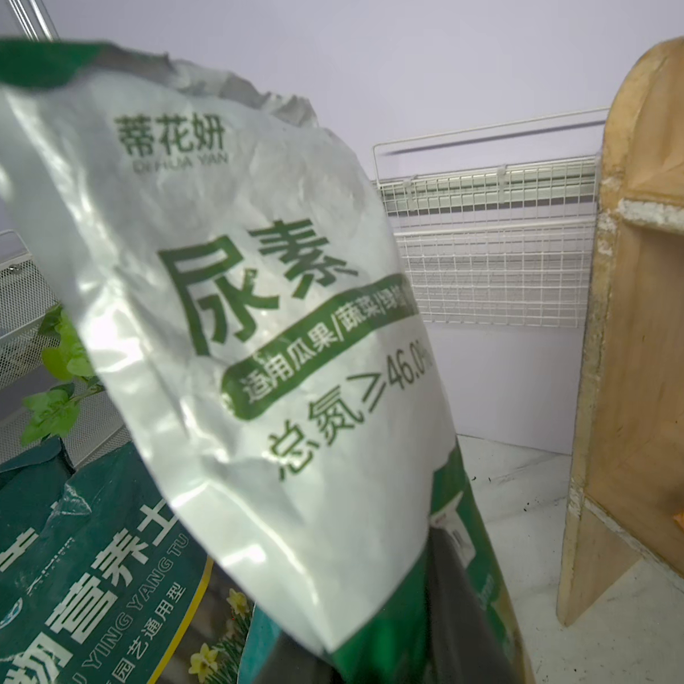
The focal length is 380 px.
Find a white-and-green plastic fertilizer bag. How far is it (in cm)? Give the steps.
Location: (199, 217)
Endpoints: (123, 415), (398, 259)
Apparent size = sqrt((398 - 123)^2 + (415 - 259)^2) = 316 px
Real size ≈ 6.3 cm
Depth = focal length * real size / apparent size = 380 * 6.3 / 316 = 7.6 cm
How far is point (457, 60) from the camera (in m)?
0.382
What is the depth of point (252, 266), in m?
0.073
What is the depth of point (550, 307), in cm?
46.8
